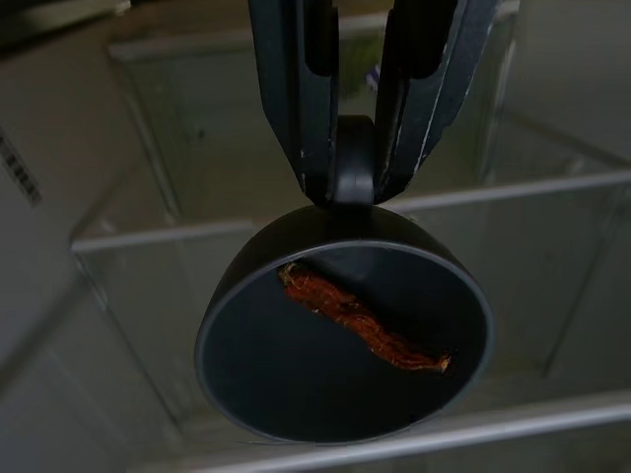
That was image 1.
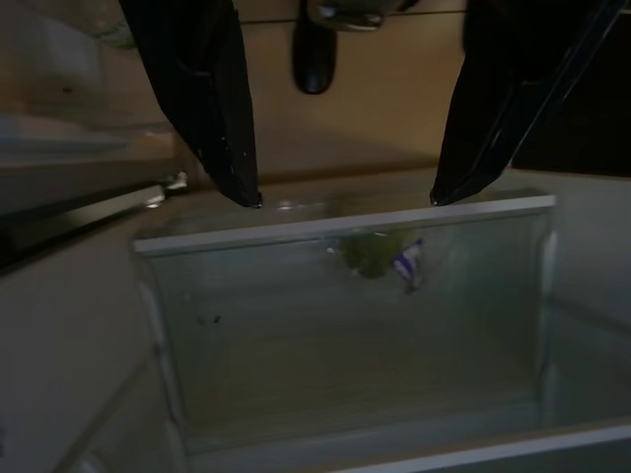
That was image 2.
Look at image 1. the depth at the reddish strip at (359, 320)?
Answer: 6.3 inches
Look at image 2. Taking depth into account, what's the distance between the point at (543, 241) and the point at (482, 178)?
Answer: 16.3 inches
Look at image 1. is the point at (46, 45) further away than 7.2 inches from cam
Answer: yes
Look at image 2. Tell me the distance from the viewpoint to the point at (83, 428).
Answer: 10.1 inches
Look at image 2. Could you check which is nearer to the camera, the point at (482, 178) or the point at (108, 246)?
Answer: the point at (482, 178)
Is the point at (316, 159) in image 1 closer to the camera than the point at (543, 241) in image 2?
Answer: yes
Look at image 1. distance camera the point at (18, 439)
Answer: 8.7 inches
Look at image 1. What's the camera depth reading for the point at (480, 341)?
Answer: 4.9 inches
